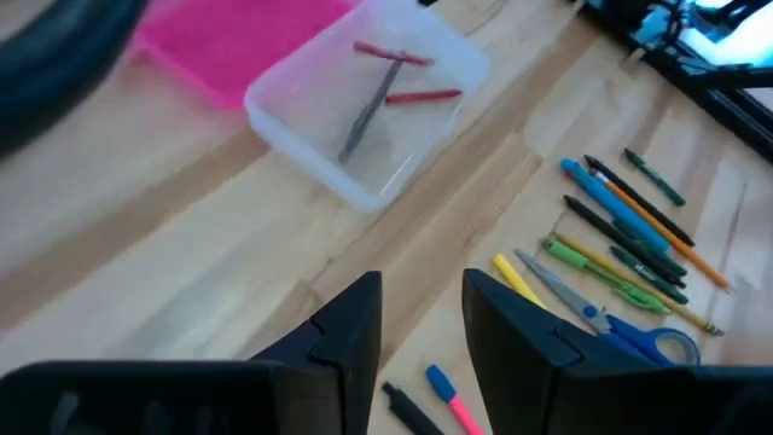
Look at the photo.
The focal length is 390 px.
the pink highlighter at pixel 436,376 lateral side vs the fingertips = Right.
gripper tip distance to the grey pen at pixel 366,115 = 269 mm.
jaw tips to the black pen at pixel 634,248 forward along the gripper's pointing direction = 252 mm.
